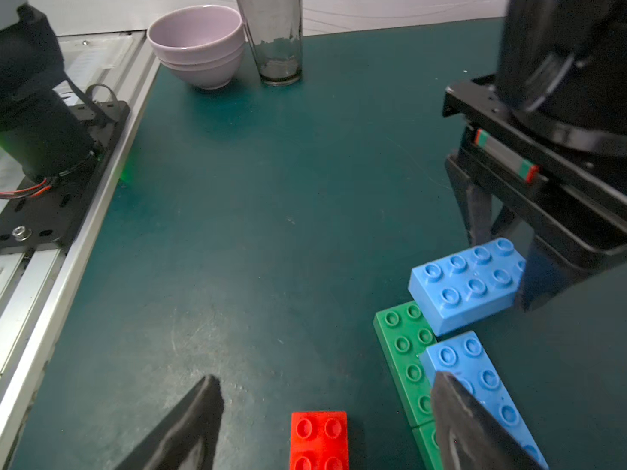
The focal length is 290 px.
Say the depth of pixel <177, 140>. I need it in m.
The camera is 0.344 m from pixel <177, 140>.
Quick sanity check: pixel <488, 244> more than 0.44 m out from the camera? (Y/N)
N
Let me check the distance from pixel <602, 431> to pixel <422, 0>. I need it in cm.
The distance is about 57.2 cm.
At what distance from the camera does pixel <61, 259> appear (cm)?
Around 26.3 cm.
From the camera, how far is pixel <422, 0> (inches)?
19.0 in.
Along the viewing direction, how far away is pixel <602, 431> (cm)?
I'd say 18.7 cm.
